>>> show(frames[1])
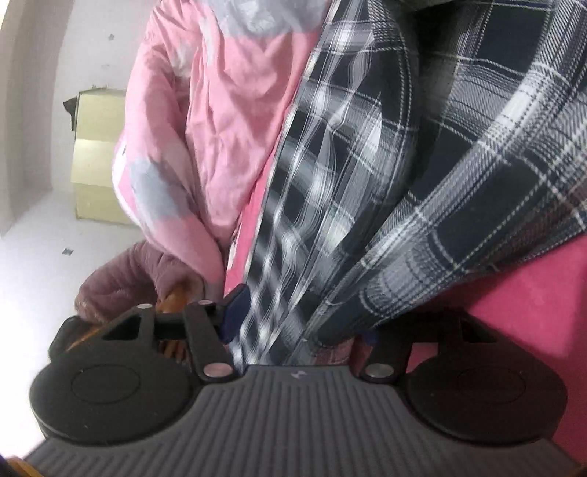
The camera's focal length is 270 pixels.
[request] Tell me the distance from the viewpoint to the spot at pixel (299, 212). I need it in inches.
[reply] 9.5 inches.
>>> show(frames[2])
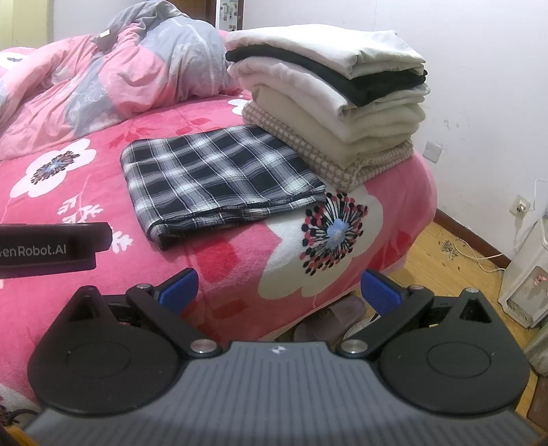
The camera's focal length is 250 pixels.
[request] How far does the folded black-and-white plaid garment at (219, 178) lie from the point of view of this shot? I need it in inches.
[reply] 12.5 inches.
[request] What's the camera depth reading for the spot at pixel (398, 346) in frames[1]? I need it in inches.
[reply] 2.8 inches.
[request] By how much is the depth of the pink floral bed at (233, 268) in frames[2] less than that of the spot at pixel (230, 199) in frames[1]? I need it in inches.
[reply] 7.9 inches.
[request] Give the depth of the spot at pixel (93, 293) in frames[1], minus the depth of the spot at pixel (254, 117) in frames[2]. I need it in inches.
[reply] 6.0 inches.
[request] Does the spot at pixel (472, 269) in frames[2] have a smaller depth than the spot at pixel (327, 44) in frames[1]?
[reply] No.
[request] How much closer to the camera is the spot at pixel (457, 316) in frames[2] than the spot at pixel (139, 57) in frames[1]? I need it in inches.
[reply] 17.1 inches.
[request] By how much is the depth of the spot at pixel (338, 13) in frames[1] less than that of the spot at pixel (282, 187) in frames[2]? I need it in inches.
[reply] 4.5 inches.
